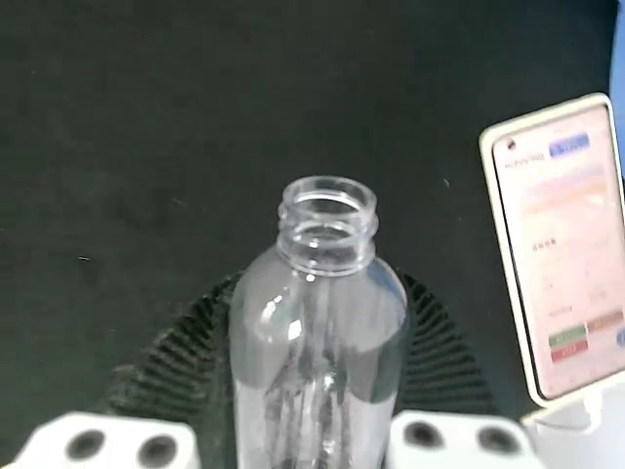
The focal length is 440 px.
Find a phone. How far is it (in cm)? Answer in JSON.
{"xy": [550, 160], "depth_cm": 22.7}
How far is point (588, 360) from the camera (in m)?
0.251
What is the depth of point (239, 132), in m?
0.207
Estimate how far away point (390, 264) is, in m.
0.230
